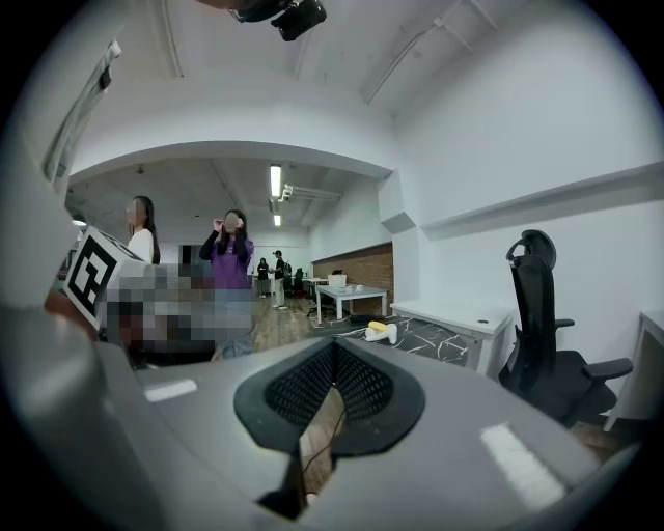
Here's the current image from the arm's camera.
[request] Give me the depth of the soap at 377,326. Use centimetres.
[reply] 72.3 cm
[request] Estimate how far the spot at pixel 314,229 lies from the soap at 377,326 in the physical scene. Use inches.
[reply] 220.8 in
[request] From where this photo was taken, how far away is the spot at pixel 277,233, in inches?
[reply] 246.1 in
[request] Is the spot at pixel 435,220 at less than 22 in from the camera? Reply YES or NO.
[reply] NO
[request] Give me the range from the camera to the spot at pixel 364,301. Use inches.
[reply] 111.1 in
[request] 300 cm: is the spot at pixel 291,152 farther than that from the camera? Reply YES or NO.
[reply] NO
